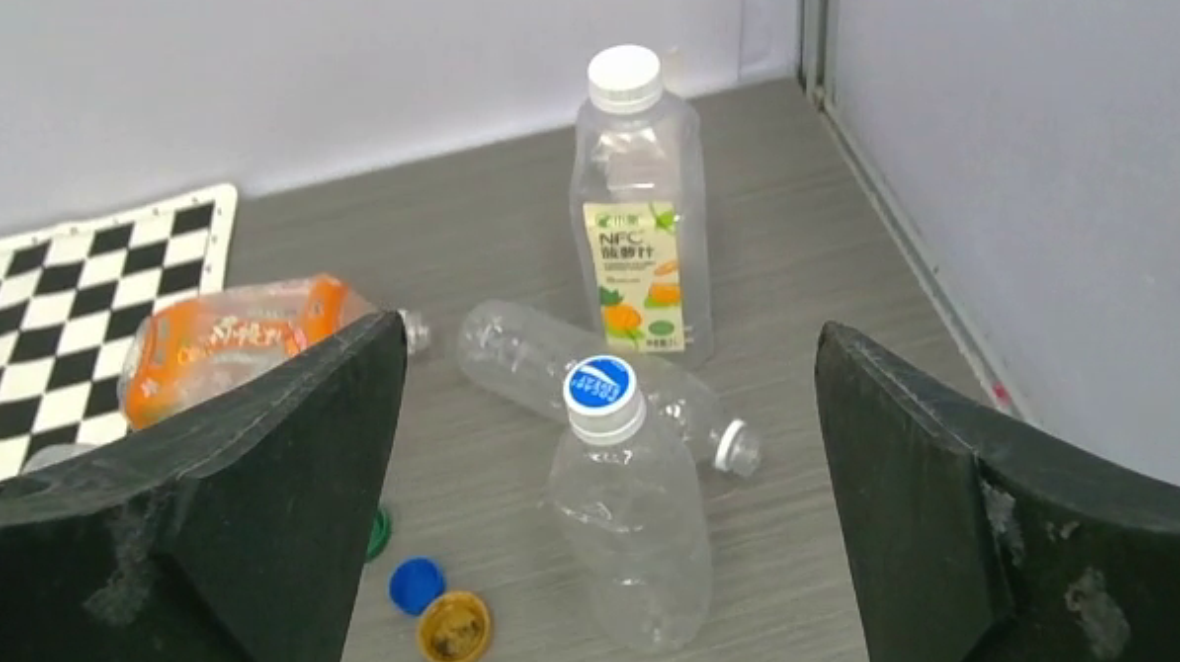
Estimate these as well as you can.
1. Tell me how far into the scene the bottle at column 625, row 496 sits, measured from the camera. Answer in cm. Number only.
35.6
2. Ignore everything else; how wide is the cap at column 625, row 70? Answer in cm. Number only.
3.7
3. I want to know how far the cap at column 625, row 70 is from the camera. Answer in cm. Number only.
44.9
